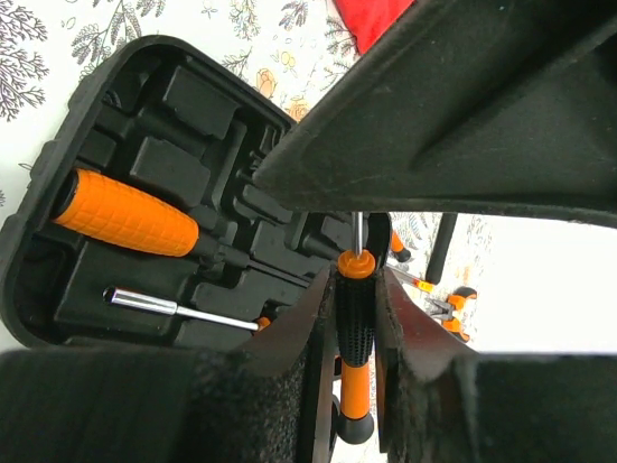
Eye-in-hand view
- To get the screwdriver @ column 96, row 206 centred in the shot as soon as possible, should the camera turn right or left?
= left
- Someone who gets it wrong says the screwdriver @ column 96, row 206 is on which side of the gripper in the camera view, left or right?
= right
